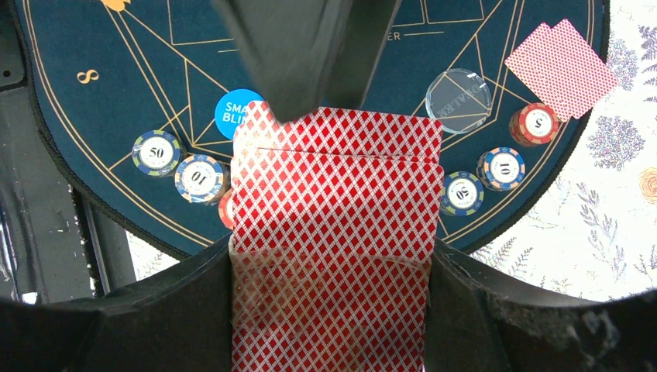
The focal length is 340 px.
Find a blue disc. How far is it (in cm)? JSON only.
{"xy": [235, 100], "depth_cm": 31.2}
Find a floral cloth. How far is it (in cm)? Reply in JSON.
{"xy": [578, 248], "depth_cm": 33.4}
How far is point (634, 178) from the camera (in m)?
0.343
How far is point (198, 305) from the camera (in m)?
0.083
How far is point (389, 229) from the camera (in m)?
0.106
